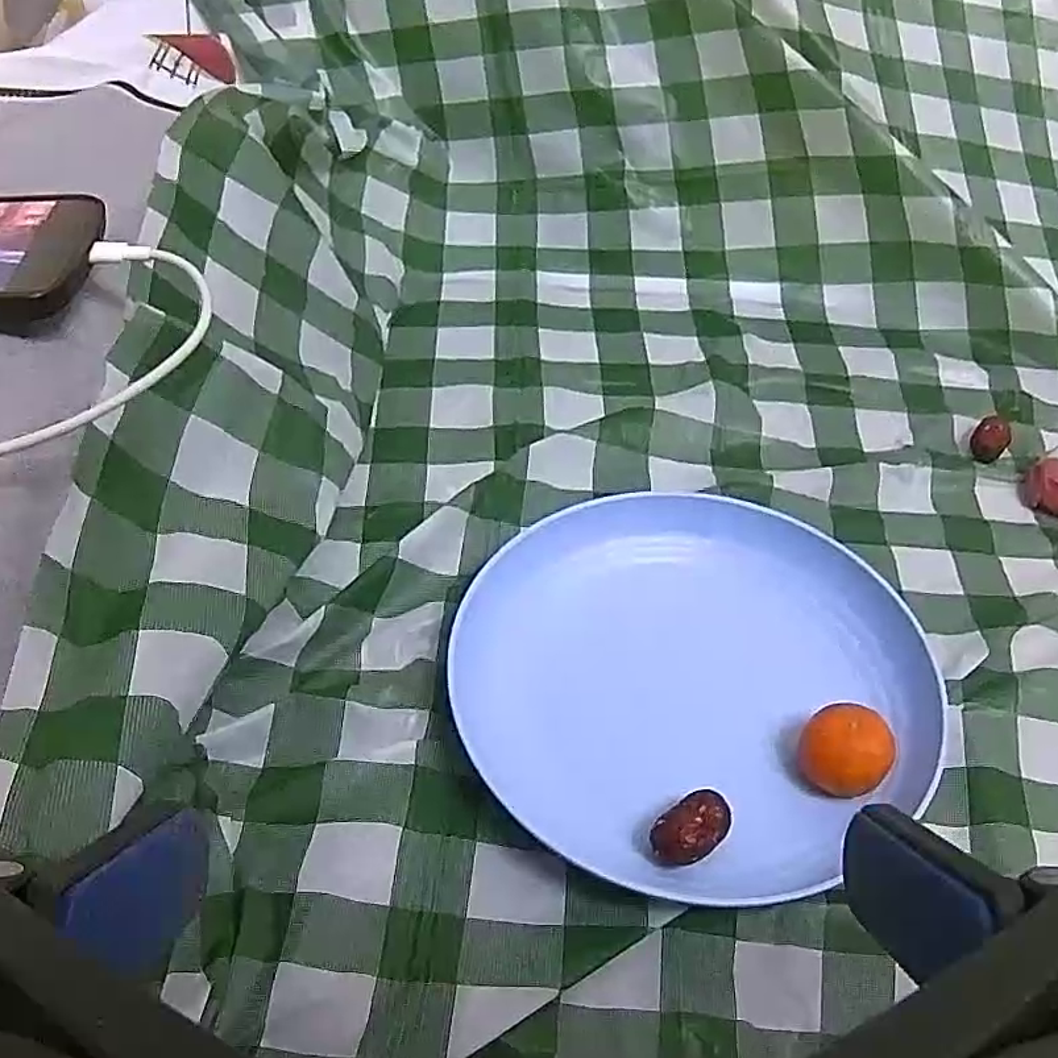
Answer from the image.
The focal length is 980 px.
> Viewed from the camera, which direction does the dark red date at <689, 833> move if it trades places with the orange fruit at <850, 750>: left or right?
Right.
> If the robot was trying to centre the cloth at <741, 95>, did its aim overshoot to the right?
No.
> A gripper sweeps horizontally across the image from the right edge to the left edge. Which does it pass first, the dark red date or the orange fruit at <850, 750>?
The orange fruit.
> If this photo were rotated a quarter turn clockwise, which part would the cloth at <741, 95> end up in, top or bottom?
Bottom.
